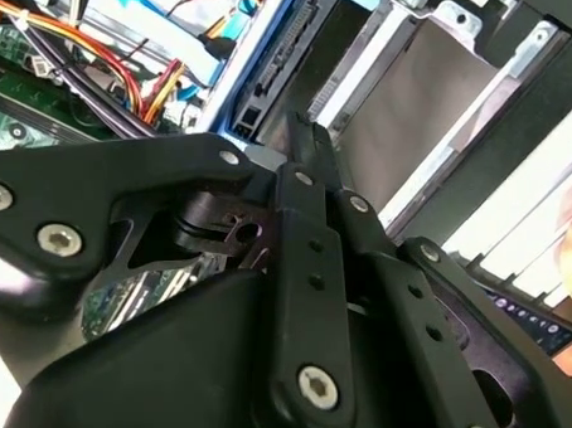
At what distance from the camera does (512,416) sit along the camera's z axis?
10.0cm

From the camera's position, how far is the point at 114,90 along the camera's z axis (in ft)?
0.94

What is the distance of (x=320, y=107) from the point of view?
0.615ft

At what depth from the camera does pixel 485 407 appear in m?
0.08

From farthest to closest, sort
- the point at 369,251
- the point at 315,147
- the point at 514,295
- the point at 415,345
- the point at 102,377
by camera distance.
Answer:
the point at 514,295 > the point at 315,147 > the point at 369,251 > the point at 415,345 > the point at 102,377

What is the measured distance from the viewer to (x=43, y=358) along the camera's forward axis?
67 millimetres

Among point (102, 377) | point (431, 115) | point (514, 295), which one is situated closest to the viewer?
point (102, 377)

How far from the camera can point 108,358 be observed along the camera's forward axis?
0.06 m

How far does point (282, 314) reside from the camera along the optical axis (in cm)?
7.5

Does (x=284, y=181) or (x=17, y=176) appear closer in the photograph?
(x=17, y=176)

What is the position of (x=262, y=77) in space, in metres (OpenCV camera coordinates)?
(-0.009, -0.051, 0.181)

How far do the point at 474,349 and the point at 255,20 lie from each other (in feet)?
0.43

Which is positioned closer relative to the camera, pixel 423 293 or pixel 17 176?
pixel 17 176

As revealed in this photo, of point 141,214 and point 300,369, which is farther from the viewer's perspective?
point 141,214

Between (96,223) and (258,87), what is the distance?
0.12m

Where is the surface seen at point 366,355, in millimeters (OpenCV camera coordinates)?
(13, 24, 87)

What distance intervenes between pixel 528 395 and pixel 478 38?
119 mm

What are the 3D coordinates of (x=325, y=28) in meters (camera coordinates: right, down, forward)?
(0.014, -0.065, 0.170)

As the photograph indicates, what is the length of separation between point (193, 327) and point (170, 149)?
1.74 inches

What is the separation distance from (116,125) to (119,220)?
18.7 centimetres

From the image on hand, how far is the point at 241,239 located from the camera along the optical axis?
11.7 centimetres

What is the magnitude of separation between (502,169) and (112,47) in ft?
0.83

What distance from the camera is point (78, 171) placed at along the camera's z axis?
84mm
